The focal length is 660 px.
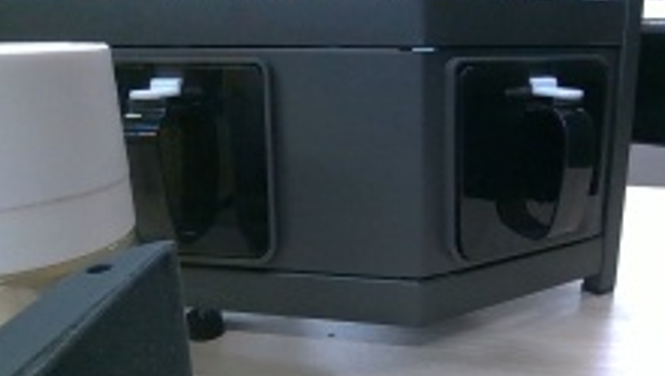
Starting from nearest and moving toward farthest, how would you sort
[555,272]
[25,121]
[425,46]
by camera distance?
[25,121] < [425,46] < [555,272]

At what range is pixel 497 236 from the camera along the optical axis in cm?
24.8

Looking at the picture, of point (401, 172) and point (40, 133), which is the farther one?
point (401, 172)

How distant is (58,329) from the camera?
7.2 cm

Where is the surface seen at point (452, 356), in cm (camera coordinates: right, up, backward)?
(4.8, -6.6, -25.1)

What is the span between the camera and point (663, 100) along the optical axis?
2.940 feet

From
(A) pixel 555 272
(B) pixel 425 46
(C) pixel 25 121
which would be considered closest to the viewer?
(C) pixel 25 121

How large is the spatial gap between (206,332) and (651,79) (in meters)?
0.828

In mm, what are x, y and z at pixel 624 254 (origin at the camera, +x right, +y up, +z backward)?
(174, -39, -369)

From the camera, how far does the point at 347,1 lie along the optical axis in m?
0.230

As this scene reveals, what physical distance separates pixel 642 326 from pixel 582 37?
0.126 metres

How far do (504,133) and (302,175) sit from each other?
76 millimetres

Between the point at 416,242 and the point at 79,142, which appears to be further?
the point at 416,242

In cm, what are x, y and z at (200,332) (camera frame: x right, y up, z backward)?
(-5.4, -6.0, -28.0)

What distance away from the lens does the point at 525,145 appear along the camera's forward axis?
237 mm

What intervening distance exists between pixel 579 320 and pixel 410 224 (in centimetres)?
10.2

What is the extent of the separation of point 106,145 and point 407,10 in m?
0.112

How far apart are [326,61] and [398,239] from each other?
0.224ft

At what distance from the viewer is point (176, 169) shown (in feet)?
0.798

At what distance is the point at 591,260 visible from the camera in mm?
287

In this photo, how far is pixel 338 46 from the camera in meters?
0.234

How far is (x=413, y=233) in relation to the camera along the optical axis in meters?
0.237
